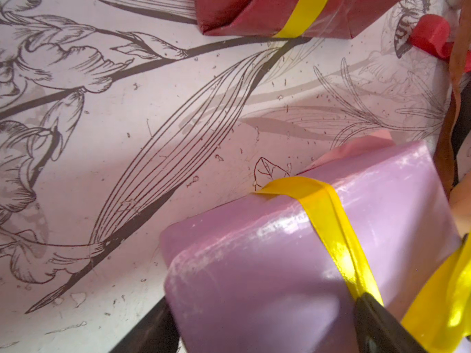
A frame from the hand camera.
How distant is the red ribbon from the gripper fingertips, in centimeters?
Straight-line range from the fingertips to the red ribbon: 25.3 cm.
